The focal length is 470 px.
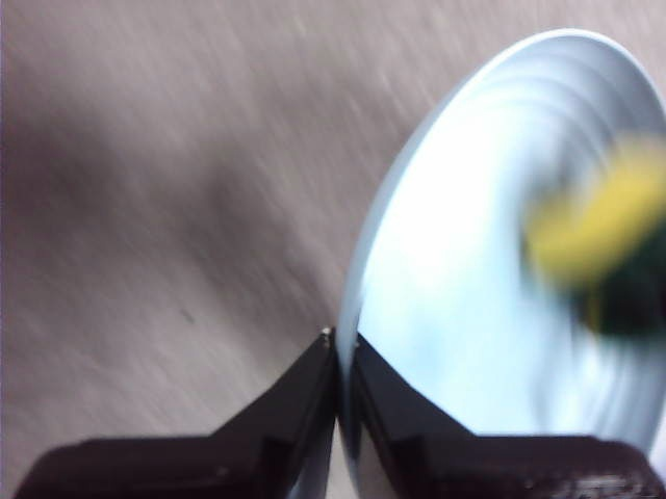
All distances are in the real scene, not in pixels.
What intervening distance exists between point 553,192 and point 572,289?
1.68 inches

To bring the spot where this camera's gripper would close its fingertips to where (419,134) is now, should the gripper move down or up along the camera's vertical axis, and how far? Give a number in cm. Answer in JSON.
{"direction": "up", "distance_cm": 5.7}

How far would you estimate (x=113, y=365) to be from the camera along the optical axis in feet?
0.75

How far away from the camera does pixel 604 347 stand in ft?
0.68

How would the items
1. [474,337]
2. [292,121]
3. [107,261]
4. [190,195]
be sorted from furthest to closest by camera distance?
[292,121], [190,195], [107,261], [474,337]

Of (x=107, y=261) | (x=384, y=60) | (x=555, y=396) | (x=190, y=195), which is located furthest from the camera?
(x=384, y=60)

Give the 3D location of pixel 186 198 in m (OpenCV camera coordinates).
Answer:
(-0.086, -0.029, 0.263)

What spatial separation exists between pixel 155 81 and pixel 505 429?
253mm

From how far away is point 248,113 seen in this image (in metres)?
0.29

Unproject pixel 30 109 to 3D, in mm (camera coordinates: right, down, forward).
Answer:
(-157, -71, 240)

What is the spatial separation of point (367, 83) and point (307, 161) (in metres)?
0.08

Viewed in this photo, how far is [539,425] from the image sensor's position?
0.19m

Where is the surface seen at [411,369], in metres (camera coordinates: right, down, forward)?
(0.023, 0.039, 0.155)

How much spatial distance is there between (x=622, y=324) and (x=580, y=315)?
0.02 meters

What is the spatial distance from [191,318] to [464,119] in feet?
0.56

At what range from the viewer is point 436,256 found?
0.521 feet

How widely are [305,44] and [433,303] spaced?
0.23 meters

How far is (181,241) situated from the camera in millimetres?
256

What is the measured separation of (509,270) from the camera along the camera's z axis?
0.18 meters

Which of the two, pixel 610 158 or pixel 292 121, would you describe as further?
pixel 292 121

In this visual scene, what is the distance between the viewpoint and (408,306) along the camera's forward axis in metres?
0.15

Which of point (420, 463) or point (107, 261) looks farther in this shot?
point (107, 261)

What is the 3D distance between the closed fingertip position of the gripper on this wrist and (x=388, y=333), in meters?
0.02

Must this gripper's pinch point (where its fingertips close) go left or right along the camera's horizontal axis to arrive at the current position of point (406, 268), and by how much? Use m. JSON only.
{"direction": "right", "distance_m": 0.021}

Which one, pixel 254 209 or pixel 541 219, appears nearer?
pixel 541 219

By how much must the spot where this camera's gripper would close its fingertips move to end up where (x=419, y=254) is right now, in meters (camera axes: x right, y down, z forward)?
(0.026, -0.026, 0.020)

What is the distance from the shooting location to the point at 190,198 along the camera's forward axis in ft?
0.87
